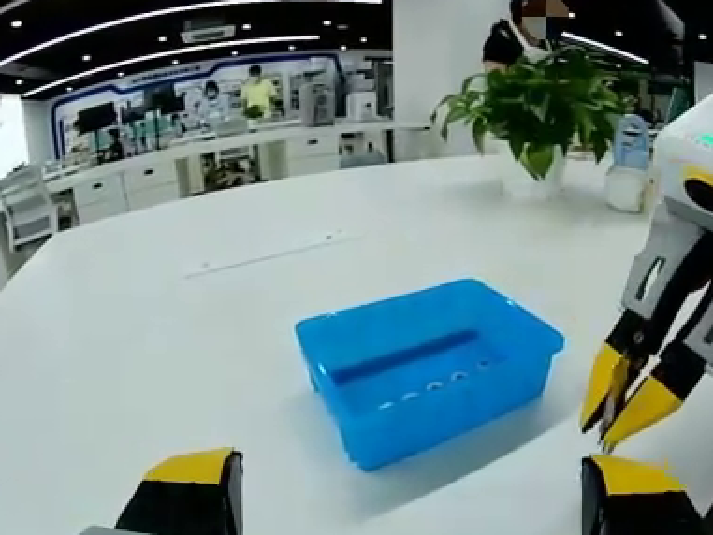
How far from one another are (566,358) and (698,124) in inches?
9.77

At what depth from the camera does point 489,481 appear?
20.7 centimetres

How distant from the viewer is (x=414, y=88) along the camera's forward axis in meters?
3.08

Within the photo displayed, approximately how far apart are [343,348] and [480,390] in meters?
0.12

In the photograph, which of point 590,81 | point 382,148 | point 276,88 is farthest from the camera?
point 276,88

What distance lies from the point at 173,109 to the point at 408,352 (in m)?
5.39

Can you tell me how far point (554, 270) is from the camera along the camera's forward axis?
0.46m

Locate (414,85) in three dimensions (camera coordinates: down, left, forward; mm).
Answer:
(-1554, -455, 3075)

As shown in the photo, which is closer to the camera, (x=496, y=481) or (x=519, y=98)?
(x=496, y=481)

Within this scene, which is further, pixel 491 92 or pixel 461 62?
pixel 461 62

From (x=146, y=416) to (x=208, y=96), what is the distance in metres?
5.39

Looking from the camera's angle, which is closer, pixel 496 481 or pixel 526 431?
pixel 496 481

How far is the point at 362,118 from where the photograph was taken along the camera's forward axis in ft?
10.73

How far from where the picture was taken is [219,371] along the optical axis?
33.4 centimetres

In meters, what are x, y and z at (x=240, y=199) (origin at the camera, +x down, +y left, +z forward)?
(-0.162, 0.284, 0.919)

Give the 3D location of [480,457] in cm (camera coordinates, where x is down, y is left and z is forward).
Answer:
(12.4, -7.6, 22.6)

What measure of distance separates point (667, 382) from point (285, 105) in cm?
546.5

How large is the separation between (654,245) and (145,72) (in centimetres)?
611.4

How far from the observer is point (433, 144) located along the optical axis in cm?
290.6

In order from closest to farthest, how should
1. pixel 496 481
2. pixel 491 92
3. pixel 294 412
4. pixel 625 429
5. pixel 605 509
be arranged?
pixel 605 509 → pixel 625 429 → pixel 496 481 → pixel 294 412 → pixel 491 92

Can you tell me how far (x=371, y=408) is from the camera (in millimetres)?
275

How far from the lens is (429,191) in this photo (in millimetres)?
858

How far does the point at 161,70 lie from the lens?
15.060ft
